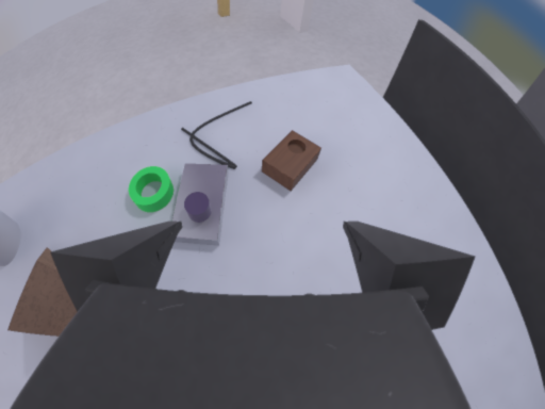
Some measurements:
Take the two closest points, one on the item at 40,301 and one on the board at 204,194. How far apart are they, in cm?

10.5

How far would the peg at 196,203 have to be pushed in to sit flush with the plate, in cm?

1.8

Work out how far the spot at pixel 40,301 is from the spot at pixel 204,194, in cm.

19.1

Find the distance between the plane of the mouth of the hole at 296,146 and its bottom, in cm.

0.8

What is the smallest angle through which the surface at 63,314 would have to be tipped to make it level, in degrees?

90

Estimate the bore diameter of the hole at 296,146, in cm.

2.2

